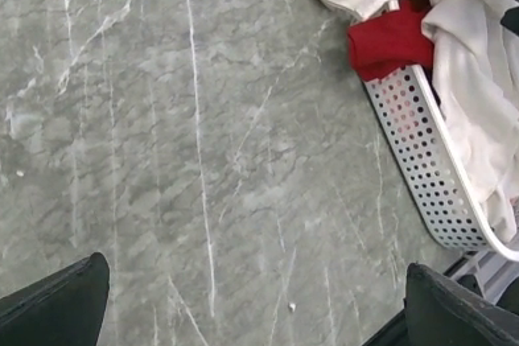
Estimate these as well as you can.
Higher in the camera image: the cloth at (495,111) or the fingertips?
the cloth at (495,111)
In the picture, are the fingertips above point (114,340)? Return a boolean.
true
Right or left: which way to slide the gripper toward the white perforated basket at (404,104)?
right
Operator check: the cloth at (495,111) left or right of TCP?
right
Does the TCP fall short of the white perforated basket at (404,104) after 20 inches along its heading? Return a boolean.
false
